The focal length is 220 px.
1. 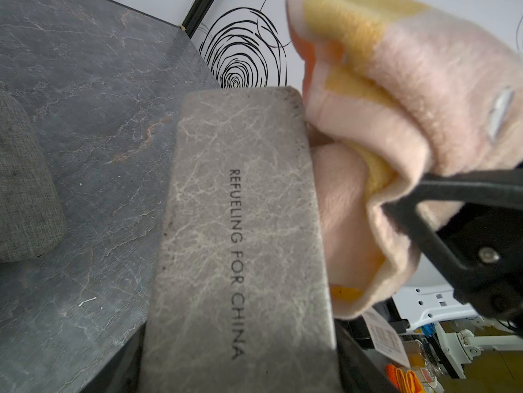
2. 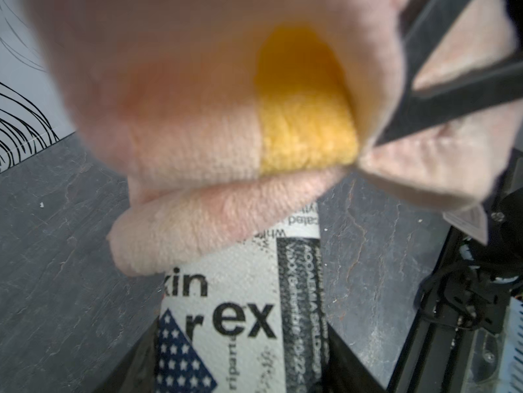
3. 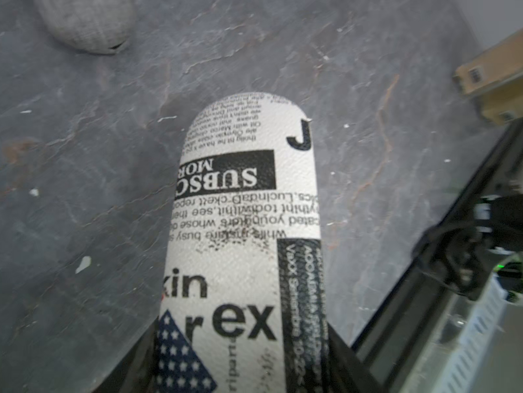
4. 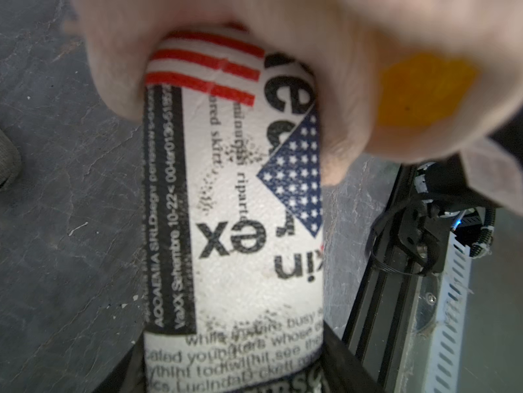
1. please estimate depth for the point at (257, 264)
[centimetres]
approximately 6.3 cm
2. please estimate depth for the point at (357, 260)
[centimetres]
approximately 25.5 cm
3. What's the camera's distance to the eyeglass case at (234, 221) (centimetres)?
approximately 6.2 cm
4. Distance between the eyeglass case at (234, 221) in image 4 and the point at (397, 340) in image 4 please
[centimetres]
approximately 26.7 cm
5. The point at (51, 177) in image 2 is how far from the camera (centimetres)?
approximately 39.9 cm
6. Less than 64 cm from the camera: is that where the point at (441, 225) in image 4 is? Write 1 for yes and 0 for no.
1
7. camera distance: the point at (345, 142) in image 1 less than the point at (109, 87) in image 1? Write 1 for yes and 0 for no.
1
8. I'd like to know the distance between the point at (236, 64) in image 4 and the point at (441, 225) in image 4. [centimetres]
approximately 34.0 cm
